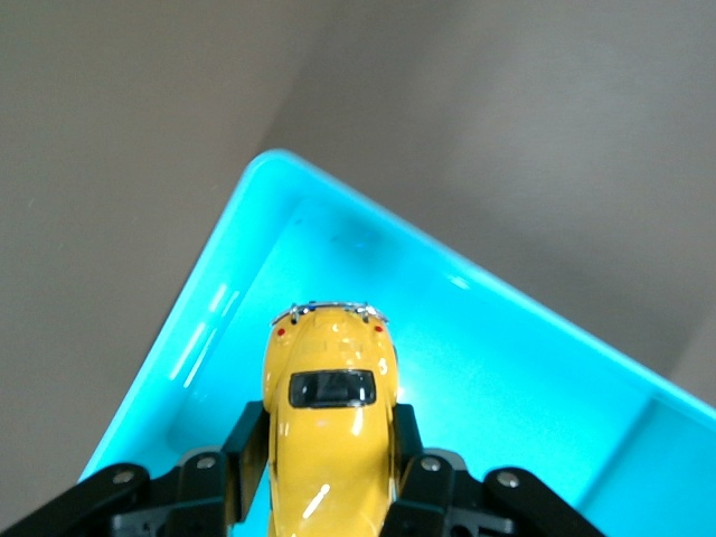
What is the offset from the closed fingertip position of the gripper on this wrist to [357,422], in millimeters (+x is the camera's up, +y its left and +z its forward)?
(12, -10, -28)

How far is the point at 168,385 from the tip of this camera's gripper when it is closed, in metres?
0.146

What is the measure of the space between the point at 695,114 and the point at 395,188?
8.21 inches

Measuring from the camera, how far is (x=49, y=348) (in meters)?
0.322

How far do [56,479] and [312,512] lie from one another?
12.11 inches

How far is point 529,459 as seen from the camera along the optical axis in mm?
316

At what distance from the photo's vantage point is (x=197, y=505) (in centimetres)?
9.3

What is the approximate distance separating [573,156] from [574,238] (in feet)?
0.187

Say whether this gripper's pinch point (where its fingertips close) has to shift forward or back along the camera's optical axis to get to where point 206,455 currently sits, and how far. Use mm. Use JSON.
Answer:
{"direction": "back", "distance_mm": 44}

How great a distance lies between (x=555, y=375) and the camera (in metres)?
0.310

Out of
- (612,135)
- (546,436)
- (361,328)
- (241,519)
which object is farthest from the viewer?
(546,436)

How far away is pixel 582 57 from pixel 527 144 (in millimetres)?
68

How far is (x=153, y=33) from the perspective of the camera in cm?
29.9

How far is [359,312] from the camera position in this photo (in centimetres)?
16.0

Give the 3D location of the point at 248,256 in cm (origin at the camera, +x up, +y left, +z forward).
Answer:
(0.9, 7.2, 27.9)

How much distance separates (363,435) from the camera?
136 millimetres

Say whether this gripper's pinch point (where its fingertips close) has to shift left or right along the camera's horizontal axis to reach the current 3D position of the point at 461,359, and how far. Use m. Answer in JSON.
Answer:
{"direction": "right", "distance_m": 0.083}

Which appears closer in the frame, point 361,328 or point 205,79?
point 361,328

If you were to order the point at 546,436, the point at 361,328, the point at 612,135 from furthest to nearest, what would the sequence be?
the point at 546,436 > the point at 612,135 > the point at 361,328

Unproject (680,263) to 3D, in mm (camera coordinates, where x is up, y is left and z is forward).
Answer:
(5, -224, 300)

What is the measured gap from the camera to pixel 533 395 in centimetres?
31.1

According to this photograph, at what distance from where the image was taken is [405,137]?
29.9cm

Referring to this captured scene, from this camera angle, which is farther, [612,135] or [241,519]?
[612,135]

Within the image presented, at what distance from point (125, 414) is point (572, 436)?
0.293 metres

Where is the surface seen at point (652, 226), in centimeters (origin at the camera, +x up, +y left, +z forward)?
(3.0, -20.3, 29.9)

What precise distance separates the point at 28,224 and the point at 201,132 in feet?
0.480
